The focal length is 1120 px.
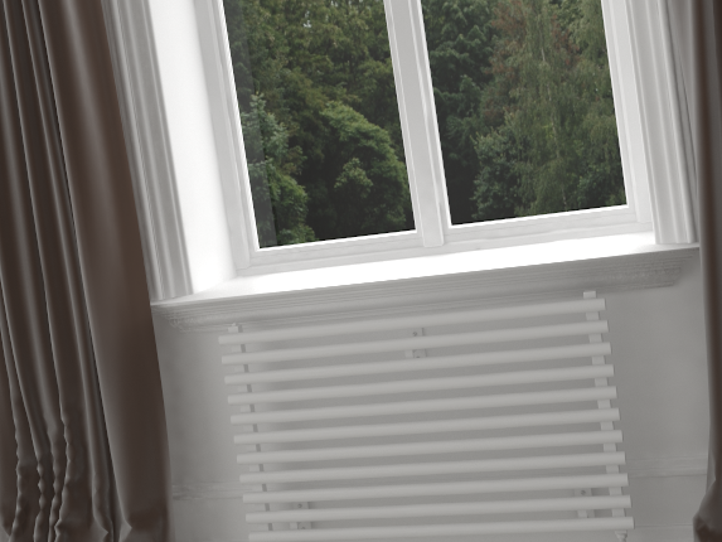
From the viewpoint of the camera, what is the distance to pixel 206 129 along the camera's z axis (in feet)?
9.67

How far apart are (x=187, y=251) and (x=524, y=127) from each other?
903 mm

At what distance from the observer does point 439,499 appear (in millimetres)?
2640

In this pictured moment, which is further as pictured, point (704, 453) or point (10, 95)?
point (10, 95)

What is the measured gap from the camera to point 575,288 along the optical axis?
2.47m

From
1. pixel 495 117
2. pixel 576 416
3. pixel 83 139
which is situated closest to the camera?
pixel 576 416

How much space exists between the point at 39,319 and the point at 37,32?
2.26ft

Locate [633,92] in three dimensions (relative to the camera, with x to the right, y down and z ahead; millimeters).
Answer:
(660, -433, 2705)

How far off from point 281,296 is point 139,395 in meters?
0.41

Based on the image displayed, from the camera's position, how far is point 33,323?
107 inches

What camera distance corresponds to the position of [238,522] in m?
2.79

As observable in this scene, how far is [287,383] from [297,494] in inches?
10.4

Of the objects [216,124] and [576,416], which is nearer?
[576,416]

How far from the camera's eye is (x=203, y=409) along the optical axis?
9.10 ft

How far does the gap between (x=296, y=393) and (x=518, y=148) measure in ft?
2.77

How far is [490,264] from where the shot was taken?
2.53 m

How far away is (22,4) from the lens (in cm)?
262

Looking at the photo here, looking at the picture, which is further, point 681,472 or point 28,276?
point 28,276

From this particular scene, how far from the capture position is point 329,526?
107 inches

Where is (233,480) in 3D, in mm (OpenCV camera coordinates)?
(-315, 517, 2781)

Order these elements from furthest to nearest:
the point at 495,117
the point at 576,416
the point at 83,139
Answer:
the point at 495,117
the point at 83,139
the point at 576,416

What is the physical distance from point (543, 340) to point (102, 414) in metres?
1.07

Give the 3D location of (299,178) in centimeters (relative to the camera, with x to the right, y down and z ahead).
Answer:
(-17, -25, 300)
